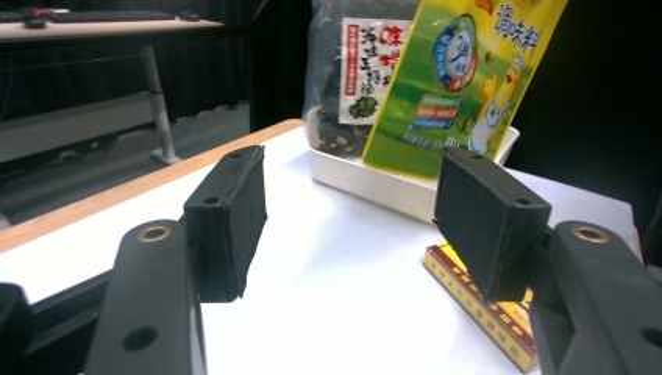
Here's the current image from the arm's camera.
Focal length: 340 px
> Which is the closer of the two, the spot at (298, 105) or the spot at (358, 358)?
The spot at (358, 358)
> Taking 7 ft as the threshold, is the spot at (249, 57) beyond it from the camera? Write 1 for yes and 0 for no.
0
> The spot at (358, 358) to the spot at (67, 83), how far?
6.5 ft
